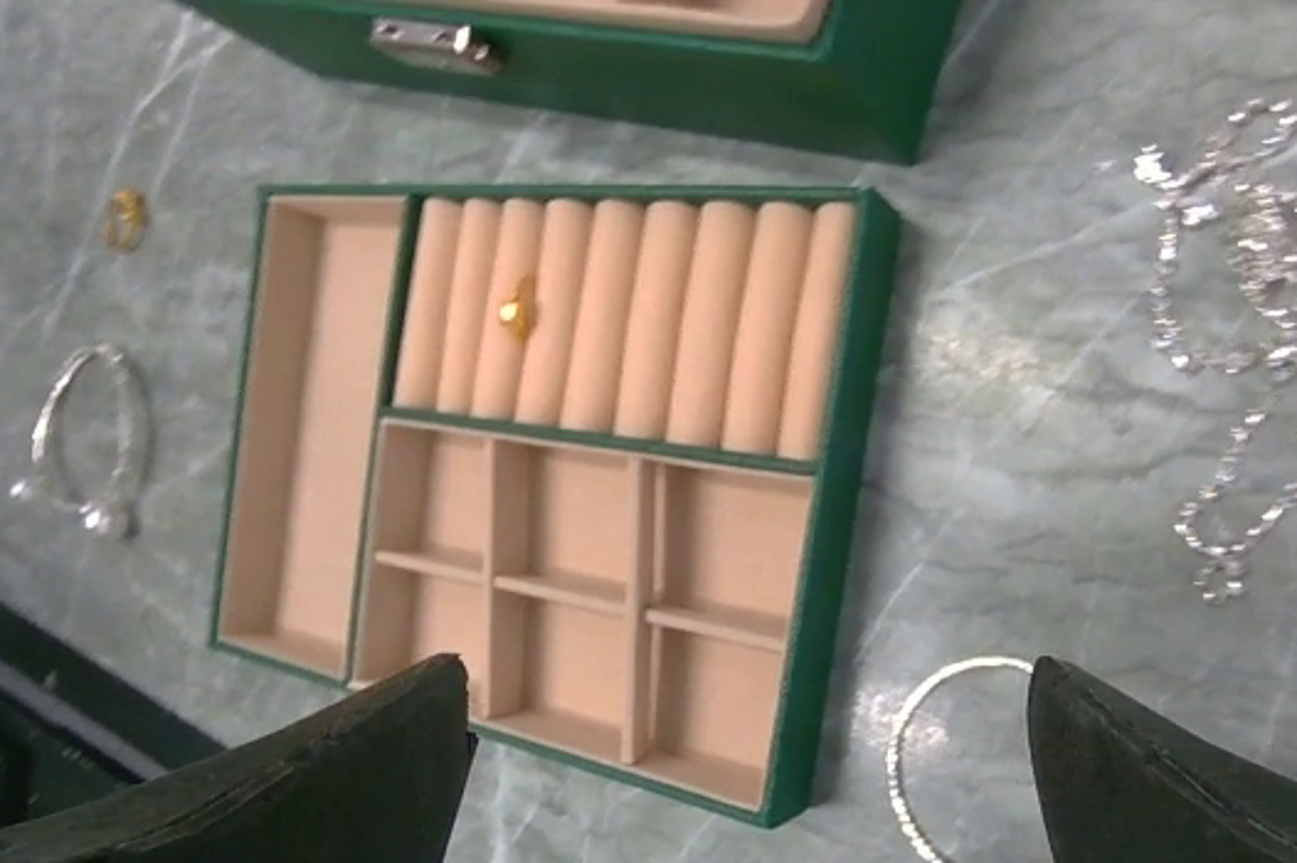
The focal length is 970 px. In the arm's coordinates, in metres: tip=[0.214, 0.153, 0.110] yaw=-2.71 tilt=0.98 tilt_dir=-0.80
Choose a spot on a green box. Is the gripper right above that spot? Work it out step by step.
Green box: at (632, 590)
Going straight down, the gripper lands at: (950, 643)
Gap right in the image ≈ -0.076 m
Gap up in the image ≈ 0.013 m
Image right, in the arm's axes = (cos(yaw), sin(yaw)) = (cos(-2.71), sin(-2.71)) = (-0.908, -0.418)
Image up, in the arm's axes = (-sin(yaw), cos(yaw)) = (0.418, -0.908)
Move = gap right × image right + gap up × image up = -0.076 × (-0.908, -0.418) + 0.013 × (0.418, -0.908) = (0.074, 0.020) m
New position = tip + move = (0.214, 0.153) + (0.074, 0.020) = (0.288, 0.173) m
Length of the move = √(0.074² + 0.020²) = 0.077 m
Lined up (within 0.02 m)? 0.077 ≥ 0.02, so no
